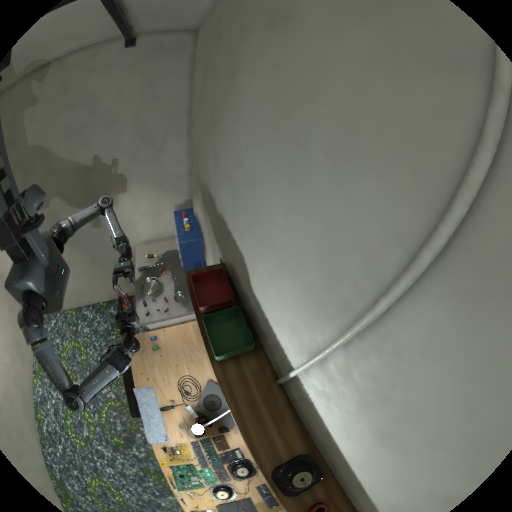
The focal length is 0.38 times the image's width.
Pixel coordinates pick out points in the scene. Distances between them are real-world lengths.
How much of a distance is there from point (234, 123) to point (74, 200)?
1505mm

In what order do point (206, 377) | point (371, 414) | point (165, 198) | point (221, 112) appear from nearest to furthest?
point (371, 414) → point (221, 112) → point (206, 377) → point (165, 198)

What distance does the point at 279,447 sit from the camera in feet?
1.161

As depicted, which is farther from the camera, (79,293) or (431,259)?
(79,293)

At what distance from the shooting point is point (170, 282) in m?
1.305

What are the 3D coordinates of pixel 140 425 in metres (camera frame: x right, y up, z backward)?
(-1.042, -1.529, -1.037)

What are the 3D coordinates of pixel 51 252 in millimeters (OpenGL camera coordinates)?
(-909, 16, -513)

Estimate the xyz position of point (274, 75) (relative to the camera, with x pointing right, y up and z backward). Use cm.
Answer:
(3.2, 31.1, -22.9)

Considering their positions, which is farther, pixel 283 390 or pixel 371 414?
pixel 283 390

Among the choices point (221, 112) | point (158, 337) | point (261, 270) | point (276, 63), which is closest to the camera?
point (276, 63)

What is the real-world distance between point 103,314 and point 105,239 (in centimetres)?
101.6

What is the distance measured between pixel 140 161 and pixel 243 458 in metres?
2.000

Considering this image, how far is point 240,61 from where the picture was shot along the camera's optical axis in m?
0.307

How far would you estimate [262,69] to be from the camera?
0.820ft

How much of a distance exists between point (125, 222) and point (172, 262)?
57.6 cm

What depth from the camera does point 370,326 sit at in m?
0.192

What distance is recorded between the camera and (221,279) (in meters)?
0.760

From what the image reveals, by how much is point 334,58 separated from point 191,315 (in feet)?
4.439

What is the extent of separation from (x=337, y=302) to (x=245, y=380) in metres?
0.431

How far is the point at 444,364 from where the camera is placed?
99mm

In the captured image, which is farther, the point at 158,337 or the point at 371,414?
the point at 158,337

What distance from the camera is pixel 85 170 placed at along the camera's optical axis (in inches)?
36.46

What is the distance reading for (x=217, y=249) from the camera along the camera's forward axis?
3.039ft
